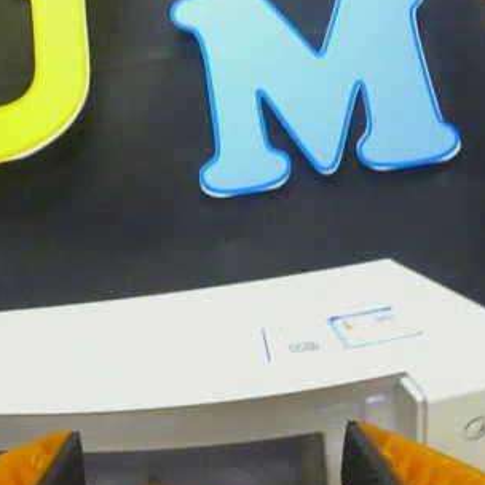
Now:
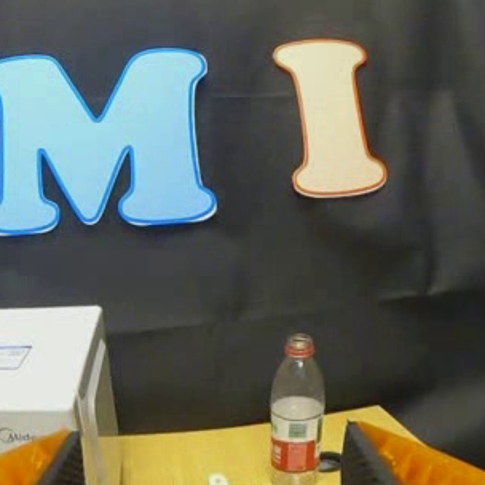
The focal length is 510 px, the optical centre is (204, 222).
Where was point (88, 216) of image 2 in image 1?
[325, 163]
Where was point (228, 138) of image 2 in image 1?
[454, 70]
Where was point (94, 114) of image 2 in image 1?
[314, 47]
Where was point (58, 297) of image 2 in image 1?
[307, 265]
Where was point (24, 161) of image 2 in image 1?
[241, 106]
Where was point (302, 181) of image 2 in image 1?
out of view
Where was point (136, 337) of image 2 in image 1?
hidden
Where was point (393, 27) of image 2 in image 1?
out of view
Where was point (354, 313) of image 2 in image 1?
out of view
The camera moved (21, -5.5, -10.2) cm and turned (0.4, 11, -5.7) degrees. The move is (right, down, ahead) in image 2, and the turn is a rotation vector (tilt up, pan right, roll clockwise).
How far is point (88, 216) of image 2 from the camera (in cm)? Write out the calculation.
Match in image 1: (325, 163)
Lens distortion: too large to triangulate
Depth ~ 71.5 cm
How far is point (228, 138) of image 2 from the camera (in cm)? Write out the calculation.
Match in image 1: (454, 70)
Lens distortion: too large to triangulate
Depth ~ 75.5 cm
